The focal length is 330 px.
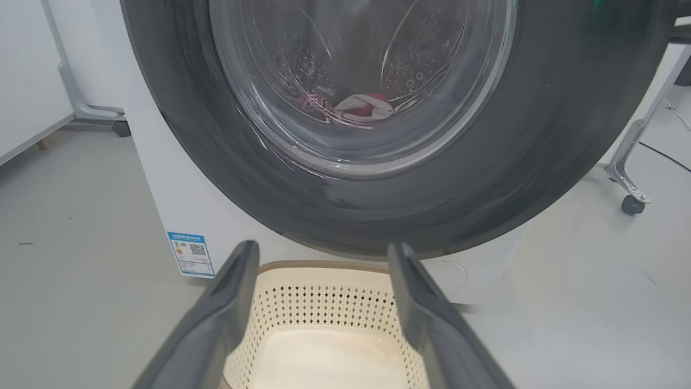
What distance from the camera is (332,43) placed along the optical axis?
0.436 meters

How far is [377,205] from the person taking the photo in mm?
423

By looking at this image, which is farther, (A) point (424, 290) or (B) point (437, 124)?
(B) point (437, 124)

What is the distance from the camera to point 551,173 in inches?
12.15

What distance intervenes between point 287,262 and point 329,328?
0.152 meters

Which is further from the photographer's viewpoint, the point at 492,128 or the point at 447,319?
the point at 492,128

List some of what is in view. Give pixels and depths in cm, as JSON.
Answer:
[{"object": "basket", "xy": [329, 363], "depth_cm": 50.9}, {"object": "wheeled metal stand", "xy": [617, 166], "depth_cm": 104.6}, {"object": "clothes", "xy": [362, 105], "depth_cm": 49.3}]

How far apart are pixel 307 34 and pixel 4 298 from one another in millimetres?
723

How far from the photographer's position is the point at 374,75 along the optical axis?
1.511 feet

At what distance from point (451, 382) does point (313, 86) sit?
46.0 centimetres

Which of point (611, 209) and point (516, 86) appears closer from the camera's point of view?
point (516, 86)

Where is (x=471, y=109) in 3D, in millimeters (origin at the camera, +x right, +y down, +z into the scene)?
(148, -99, 395)

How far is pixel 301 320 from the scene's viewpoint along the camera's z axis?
54.6 centimetres

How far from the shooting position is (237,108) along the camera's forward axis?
407mm

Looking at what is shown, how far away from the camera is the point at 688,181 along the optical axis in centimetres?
119.5

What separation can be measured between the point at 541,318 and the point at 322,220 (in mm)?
503

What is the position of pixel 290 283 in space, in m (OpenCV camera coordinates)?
(-0.088, 0.143, 0.510)

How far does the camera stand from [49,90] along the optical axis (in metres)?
0.949
